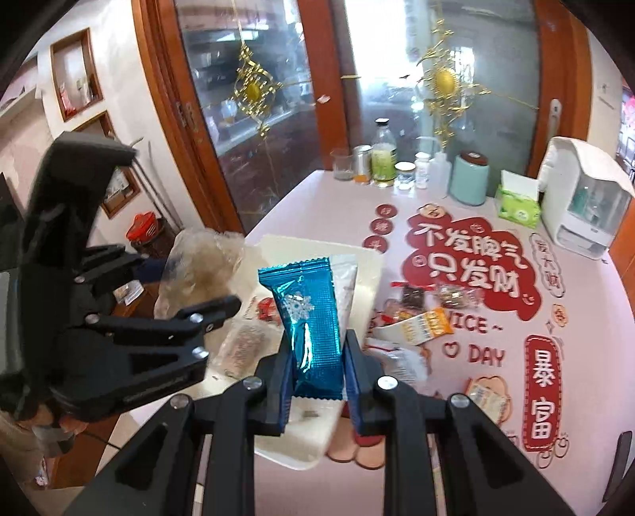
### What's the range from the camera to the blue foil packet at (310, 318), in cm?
10.9 centimetres

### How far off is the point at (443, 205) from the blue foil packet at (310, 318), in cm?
61.3 centimetres

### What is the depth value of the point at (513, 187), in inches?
18.7 inches

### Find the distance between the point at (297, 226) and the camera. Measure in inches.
22.9 inches

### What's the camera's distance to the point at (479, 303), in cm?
36.6 centimetres

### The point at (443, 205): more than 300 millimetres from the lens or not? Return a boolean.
True

